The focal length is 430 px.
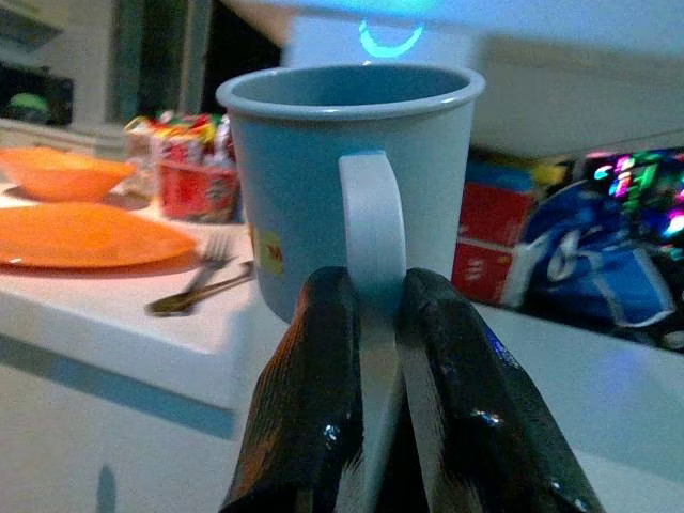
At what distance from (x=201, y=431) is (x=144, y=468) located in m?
0.07

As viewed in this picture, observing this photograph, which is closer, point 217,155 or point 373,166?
point 373,166

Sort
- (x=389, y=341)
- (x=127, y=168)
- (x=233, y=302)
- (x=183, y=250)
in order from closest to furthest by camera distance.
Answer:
(x=389, y=341) → (x=233, y=302) → (x=183, y=250) → (x=127, y=168)

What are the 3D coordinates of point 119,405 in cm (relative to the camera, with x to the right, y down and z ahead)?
(-16.2, 10.9, 31.3)

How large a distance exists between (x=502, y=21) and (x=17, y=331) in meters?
0.37

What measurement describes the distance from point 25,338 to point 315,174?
1.014 feet

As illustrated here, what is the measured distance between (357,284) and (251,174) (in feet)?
0.19

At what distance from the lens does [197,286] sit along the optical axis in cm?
37.0

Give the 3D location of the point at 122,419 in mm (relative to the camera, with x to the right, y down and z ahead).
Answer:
(-160, 120, 315)

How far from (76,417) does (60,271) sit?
0.381 ft

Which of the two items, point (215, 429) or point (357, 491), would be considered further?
point (215, 429)

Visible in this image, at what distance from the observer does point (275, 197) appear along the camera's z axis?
126 millimetres

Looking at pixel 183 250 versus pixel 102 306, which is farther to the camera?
pixel 183 250

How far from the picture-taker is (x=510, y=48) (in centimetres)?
21.9

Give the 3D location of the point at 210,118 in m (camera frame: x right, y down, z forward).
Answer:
(-0.242, -0.248, 0.791)

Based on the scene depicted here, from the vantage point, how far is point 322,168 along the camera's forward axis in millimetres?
112

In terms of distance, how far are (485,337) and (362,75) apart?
0.436 feet

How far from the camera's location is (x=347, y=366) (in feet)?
0.21

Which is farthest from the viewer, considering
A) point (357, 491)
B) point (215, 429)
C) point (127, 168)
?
point (127, 168)

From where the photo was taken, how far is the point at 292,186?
11.9cm

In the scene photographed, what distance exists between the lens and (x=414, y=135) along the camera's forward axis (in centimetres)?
11.2

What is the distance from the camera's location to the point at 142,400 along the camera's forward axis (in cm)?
30.5

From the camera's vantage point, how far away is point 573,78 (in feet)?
0.80
